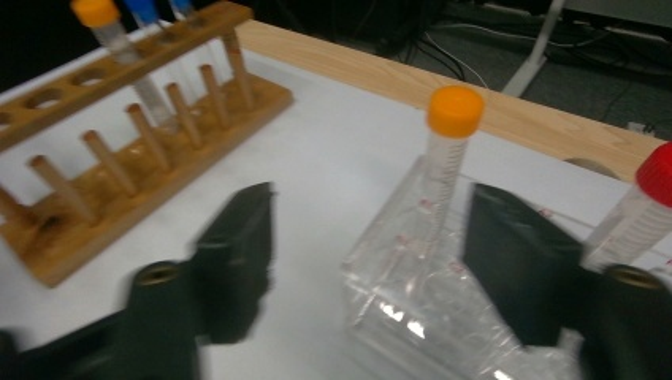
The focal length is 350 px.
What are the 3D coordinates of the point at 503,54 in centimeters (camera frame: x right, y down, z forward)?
(76.0, -61.2, 155.3)

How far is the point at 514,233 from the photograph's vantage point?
0.246ft

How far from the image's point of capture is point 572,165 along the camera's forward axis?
26.9cm

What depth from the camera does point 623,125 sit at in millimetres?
1202

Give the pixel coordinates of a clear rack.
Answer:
[420,301]

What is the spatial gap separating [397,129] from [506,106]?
132mm

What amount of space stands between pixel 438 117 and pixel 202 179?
0.687 feet

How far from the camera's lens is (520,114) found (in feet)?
1.13

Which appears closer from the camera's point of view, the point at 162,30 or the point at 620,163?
the point at 162,30

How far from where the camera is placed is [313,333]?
0.645 feet

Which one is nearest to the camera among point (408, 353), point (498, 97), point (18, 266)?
point (408, 353)

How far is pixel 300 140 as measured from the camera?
30.5cm

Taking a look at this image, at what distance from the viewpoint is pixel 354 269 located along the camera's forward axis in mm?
143

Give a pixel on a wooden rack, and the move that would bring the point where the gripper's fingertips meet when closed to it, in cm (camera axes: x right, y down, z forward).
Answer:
(119,182), offset (-15.8, -1.1, 12.5)

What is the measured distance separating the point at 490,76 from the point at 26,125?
1559mm

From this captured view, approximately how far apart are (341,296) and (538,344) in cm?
14.7

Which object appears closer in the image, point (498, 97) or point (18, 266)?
point (18, 266)

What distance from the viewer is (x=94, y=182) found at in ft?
0.85

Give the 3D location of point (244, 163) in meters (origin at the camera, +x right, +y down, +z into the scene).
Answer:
(-0.076, -0.021, 0.289)
